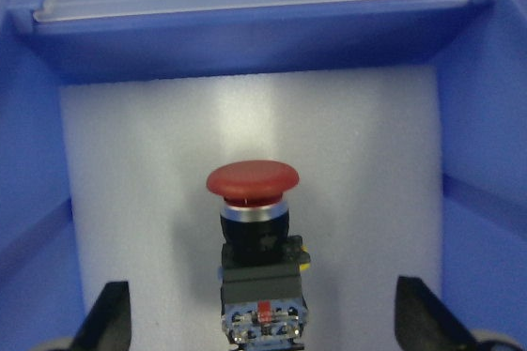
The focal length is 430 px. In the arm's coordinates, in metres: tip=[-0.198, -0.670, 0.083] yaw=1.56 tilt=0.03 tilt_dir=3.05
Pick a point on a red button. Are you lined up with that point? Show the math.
Red button: pixel (255, 182)
Where the gripper would land: (257, 269)
Error right in the picture ≈ 0.000 m
Error up in the picture ≈ 0.037 m
Picture right, in the arm's axes = (cos(yaw), sin(yaw)) = (cos(1.56), sin(1.56)) = (0.011, 1.000)
Picture up, in the arm's axes = (-sin(yaw), cos(yaw)) = (-1.000, 0.011)
Move = error right × picture right + error up × picture up = 0.000 × (0.011, 1.000) + 0.037 × (-1.000, 0.011) = (-0.037, 0.000) m
Target = tip + move = (-0.198, -0.670) + (-0.037, 0.000) = (-0.235, -0.670) m
Distance to move = √((-0.037)² + 0.000²) = 0.037 m
Lined up (within 0.02 m)? 0.037 ≥ 0.02, so no
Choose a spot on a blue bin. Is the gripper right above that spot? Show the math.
Blue bin: pixel (4, 295)
Where the gripper would land: (257, 269)
Error right in the picture ≈ -0.090 m
Error up in the picture ≈ 0.004 m
Picture right, in the arm's axes = (cos(yaw), sin(yaw)) = (cos(1.56), sin(1.56)) = (0.011, 1.000)
Picture up, in the arm's axes = (-sin(yaw), cos(yaw)) = (-1.000, 0.011)
Move = error right × picture right + error up × picture up = -0.090 × (0.011, 1.000) + 0.004 × (-1.000, 0.011) = (-0.005, -0.090) m
Target = tip + move = (-0.198, -0.670) + (-0.005, -0.090) = (-0.203, -0.760) m
Distance to move = √((-0.005)² + (-0.090)²) = 0.090 m
Lined up (within 0.02 m)? 0.090 ≥ 0.02, so no
